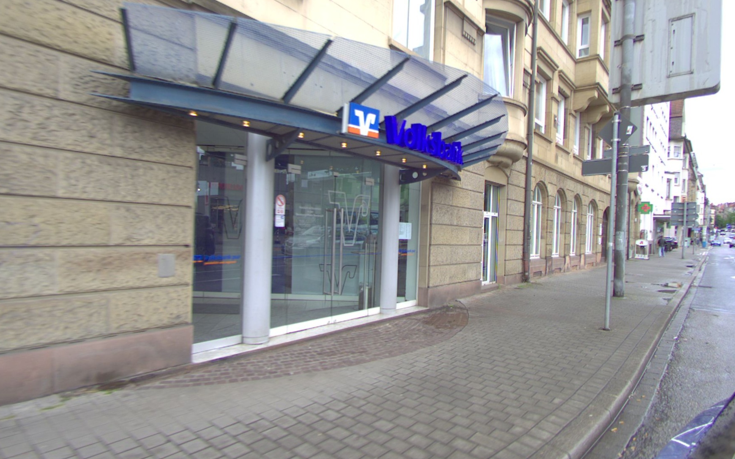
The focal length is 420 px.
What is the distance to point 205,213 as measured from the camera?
818cm

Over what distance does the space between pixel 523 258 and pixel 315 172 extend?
6.65 metres

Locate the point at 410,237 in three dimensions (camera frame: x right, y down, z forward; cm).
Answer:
(80, 14, 796)

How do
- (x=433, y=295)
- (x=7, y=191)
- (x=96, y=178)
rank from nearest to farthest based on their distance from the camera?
(x=7, y=191), (x=96, y=178), (x=433, y=295)

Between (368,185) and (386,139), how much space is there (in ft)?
10.6

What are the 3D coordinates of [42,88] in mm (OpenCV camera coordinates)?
(-2565, -1075, 3210)

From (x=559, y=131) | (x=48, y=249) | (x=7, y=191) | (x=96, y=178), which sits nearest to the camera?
(x=7, y=191)

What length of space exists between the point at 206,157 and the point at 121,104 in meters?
4.72

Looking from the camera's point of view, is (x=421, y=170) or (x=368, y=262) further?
(x=368, y=262)

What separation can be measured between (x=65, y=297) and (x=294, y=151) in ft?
17.3

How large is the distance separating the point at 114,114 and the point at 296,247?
5.08 meters

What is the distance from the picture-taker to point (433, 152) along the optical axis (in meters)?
5.51

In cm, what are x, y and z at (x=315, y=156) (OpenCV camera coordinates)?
(-105, -141, 844)

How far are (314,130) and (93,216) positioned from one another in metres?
2.27

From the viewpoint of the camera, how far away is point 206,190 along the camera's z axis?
8189 millimetres

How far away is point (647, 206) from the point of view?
1098 inches

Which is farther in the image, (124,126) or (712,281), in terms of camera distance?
(712,281)

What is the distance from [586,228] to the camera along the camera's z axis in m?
17.4

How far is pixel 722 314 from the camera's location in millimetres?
8445

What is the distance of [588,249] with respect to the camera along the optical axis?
61.4ft

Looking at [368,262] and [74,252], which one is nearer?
[74,252]

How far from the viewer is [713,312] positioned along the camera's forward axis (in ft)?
28.7

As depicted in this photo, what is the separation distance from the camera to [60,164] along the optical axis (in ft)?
10.9
